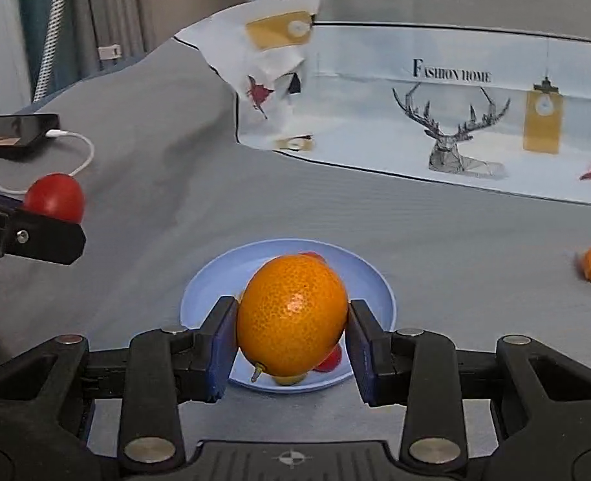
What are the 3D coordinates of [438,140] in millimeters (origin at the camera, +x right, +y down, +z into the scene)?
(228, -157, 736)

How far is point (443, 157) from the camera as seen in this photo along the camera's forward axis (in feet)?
2.310

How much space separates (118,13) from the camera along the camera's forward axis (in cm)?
100.2

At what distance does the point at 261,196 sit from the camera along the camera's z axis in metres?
0.641

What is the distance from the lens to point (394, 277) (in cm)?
50.4

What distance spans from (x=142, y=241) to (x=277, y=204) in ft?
0.592

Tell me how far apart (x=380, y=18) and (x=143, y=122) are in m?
0.421

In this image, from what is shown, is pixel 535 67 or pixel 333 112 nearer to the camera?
pixel 535 67

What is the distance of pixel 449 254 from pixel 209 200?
12.25 inches

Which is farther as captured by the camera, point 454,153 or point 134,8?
point 134,8

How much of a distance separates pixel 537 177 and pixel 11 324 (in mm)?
681

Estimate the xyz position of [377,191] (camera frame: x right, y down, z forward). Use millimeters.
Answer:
(110, -64, 643)

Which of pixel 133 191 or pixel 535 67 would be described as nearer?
pixel 133 191

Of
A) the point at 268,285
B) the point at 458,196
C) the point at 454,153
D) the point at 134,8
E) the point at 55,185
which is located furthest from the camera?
the point at 134,8

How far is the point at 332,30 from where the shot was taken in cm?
74.8

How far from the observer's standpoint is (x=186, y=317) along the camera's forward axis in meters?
0.437

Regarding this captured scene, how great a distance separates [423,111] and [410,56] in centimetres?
9.3

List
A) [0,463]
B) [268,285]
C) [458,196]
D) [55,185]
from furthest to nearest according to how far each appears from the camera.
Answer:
[458,196]
[55,185]
[268,285]
[0,463]

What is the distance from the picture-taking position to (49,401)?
6.9 centimetres

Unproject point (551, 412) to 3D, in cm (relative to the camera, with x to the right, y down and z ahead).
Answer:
(3.9, 2.7, 6.4)

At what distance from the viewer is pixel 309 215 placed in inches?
23.67

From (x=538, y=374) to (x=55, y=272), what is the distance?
0.445 meters

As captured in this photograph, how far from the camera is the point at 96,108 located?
509 mm
